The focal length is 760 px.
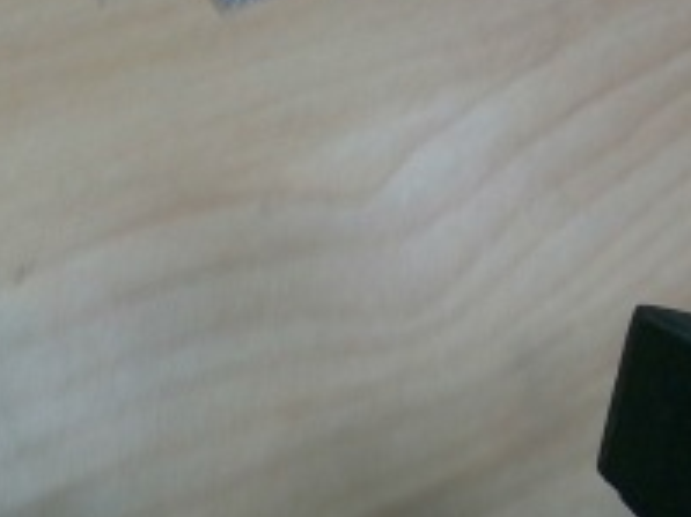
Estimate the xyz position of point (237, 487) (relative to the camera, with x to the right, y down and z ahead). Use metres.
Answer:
(-0.017, 0.038, 0.121)

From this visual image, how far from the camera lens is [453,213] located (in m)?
0.153

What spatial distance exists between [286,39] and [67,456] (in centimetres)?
10.0

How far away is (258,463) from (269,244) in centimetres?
4.2

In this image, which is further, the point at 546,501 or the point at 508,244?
the point at 508,244

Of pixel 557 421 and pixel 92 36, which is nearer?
pixel 557 421

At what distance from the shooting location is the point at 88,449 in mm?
119

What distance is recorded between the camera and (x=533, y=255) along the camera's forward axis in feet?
0.498

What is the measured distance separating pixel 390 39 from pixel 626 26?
0.174 feet

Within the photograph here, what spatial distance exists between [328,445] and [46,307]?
5.5cm

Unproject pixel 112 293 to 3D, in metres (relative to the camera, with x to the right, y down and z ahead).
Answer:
(-0.042, 0.006, 0.133)

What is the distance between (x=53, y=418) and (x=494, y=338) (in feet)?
0.259

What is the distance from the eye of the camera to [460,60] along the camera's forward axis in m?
0.172

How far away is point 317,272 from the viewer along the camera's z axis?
5.60 inches

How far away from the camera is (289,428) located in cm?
12.7

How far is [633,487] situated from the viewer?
0.097m

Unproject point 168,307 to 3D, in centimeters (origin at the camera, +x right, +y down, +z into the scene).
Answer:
(-3.2, 0.9, 13.3)

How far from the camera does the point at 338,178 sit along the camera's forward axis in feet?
0.501

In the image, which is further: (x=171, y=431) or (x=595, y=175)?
(x=595, y=175)

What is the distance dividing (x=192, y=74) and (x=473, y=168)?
0.061m

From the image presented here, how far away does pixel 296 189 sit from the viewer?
150 millimetres
